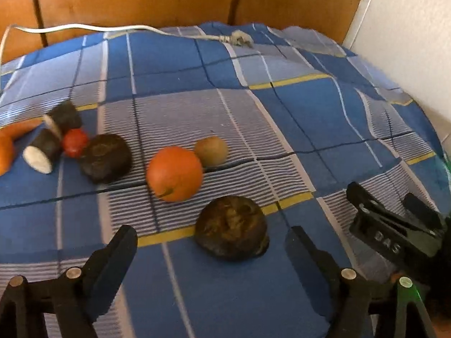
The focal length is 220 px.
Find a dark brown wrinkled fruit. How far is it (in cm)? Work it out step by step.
Location: (231, 227)
Edge pixels: (194, 228), (267, 228)
Size in the image = 267 - 194 = 73 px
Physical size: about 4.7 cm
Distance = focal length * physical size / size in the image = 220 * 4.7 / 73 = 14.2 cm
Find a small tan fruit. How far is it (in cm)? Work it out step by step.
Location: (211, 151)
Edge pixels: (204, 138), (220, 165)
Size in the image = sqrt((220 - 204)^2 + (165 - 138)^2) = 31 px
Physical size: about 2.5 cm
Distance = focal length * physical size / size in the image = 220 * 2.5 / 31 = 17.7 cm
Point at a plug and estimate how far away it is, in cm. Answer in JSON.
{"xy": [240, 38], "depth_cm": 31.0}
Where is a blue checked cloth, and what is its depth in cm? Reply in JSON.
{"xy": [249, 117], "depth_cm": 22.9}
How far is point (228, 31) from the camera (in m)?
0.374
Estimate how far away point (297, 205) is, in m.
0.174
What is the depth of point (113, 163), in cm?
15.4
